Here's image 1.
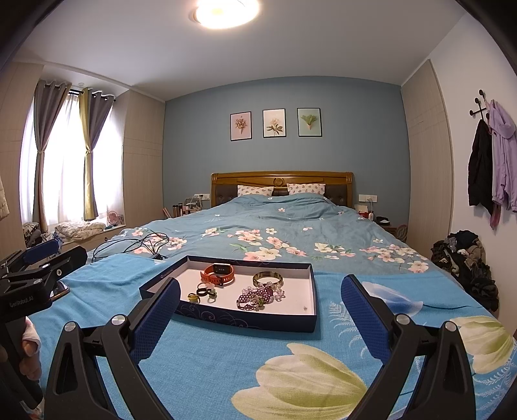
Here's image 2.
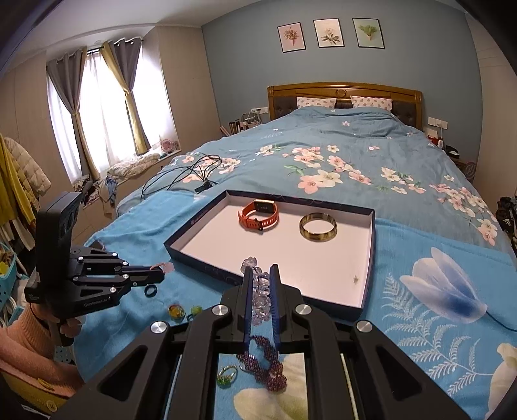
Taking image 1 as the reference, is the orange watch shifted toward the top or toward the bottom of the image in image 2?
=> Toward the top
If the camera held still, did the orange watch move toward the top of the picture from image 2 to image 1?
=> No
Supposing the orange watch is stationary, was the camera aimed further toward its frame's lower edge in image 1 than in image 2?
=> No
